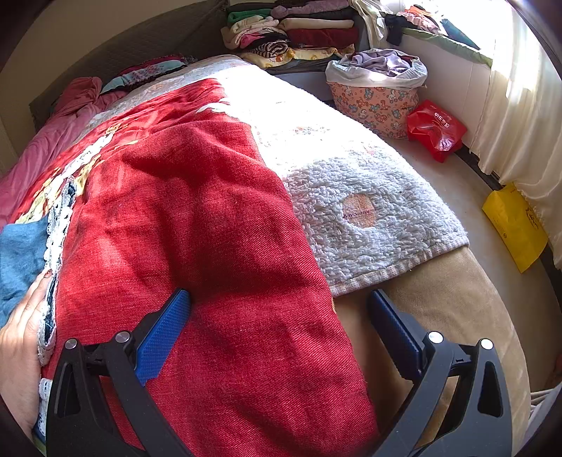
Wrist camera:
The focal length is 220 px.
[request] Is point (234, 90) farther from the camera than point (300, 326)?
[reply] Yep.
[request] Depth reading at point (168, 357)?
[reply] 7.2 centimetres.
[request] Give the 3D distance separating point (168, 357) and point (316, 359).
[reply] 6.2 centimetres.
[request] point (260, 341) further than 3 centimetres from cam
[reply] Yep.
